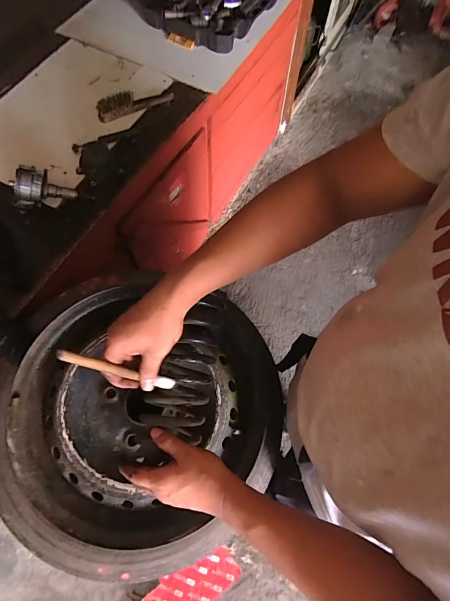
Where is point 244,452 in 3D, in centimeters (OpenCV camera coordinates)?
(3.0, 23.3, 53.2)

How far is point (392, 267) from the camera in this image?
30.9 cm

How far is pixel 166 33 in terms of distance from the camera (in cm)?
105.3

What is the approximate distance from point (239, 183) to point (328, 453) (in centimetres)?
152.4

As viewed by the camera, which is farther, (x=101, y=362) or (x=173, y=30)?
(x=173, y=30)

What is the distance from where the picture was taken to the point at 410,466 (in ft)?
0.80

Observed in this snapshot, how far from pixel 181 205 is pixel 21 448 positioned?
87.5 centimetres

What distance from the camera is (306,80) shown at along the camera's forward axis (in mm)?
1865

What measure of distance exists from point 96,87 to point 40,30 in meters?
0.34

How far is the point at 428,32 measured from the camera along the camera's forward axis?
2028 millimetres

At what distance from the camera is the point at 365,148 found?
34.9 cm

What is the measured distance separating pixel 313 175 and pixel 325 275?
1.18m

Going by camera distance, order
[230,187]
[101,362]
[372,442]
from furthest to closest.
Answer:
[230,187] → [101,362] → [372,442]

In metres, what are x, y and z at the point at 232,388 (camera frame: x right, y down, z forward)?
(0.013, 0.148, 0.587)

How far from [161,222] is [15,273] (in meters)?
0.45

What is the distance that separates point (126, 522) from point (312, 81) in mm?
2154

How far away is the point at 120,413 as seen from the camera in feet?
1.80

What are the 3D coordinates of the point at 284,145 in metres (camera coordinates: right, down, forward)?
(0.308, -0.797, 1.794)

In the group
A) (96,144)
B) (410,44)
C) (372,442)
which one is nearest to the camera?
(372,442)

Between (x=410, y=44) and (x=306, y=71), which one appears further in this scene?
(x=410, y=44)

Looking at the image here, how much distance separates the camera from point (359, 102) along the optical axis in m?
1.99

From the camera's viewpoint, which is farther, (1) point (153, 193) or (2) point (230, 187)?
(2) point (230, 187)

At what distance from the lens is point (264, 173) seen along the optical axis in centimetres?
176.0
